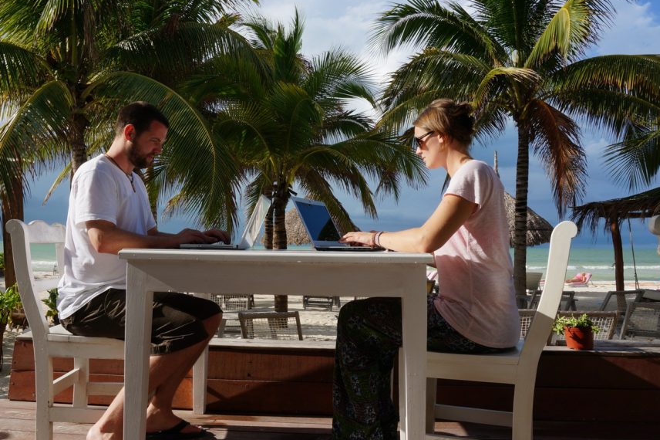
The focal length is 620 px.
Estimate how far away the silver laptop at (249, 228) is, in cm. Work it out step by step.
Edges: (183, 248), (266, 196)
Real size ~ 41.0 cm
Size in the image = sqrt((266 - 183)**2 + (248 - 196)**2) = 98 px
Depth = focal length * real size / size in the image = 620 * 41.0 / 98 = 259.4 cm
